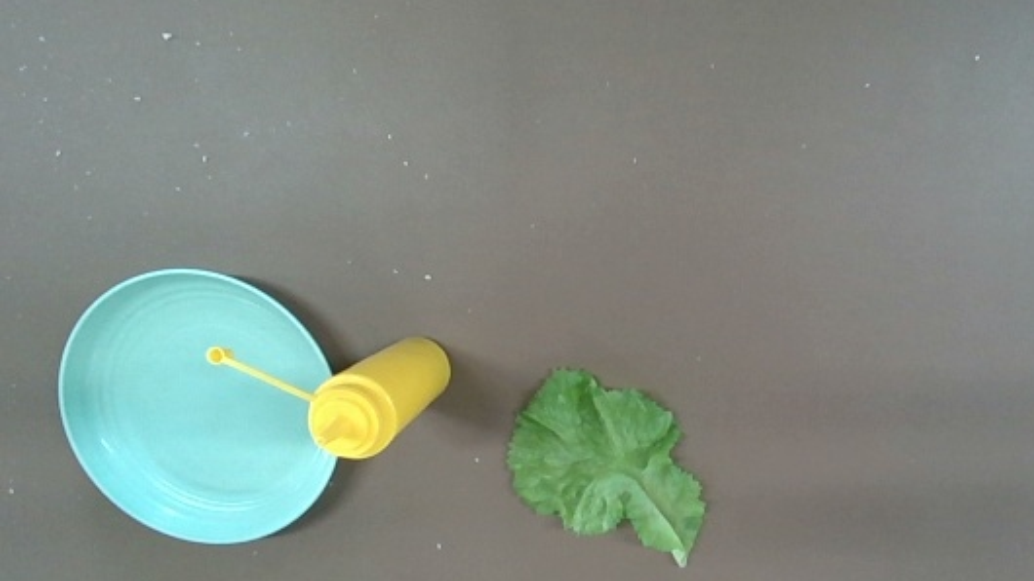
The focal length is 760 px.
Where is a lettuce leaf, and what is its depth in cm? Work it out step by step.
Location: (605, 459)
Endpoints: (513, 427), (703, 497)
Apparent size = √((703 - 513)² + (497 - 427)²) = 202 px
Real size ≈ 14.9 cm
Depth = focal length × real size / apparent size = 760 × 14.9 / 202 = 56.1 cm
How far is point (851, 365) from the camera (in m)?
0.537
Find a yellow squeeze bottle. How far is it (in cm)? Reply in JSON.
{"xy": [383, 400], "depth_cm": 40.8}
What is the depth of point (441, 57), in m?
0.493
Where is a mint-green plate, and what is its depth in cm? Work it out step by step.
Location: (186, 412)
Endpoints: (197, 270), (197, 541)
Apparent size = 541 - 270 = 271 px
Real size ≈ 19.8 cm
Depth = focal length × real size / apparent size = 760 × 19.8 / 271 = 55.5 cm
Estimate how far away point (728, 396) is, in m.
0.544
